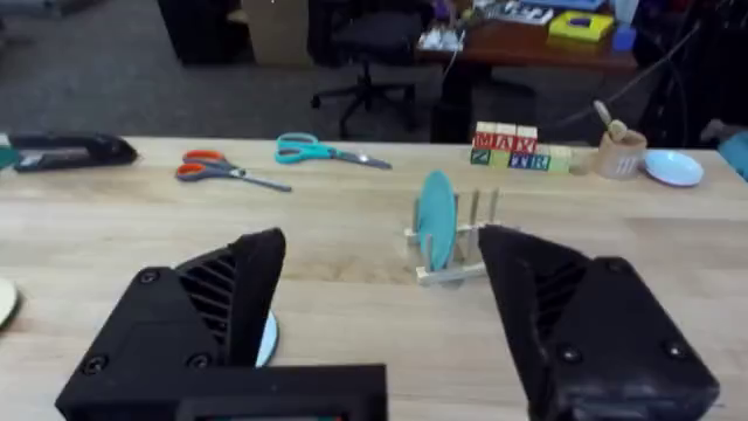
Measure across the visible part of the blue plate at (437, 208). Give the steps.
Actual span ≈ 11.0 cm
Opposite edges: (437, 171), (437, 269)
Span in the image = 269 − 171 = 98 px
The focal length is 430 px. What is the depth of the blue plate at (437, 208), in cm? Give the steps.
Depth = focal length × actual span / span in the image = 430 × 11.0 / 98 = 48.3 cm
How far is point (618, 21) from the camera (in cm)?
147.7
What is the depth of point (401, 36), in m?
2.177
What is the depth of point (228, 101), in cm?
289.3
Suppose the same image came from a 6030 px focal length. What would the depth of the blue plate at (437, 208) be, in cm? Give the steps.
Depth = focal length × actual span / span in the image = 6030 × 11.0 / 98 = 676.8 cm
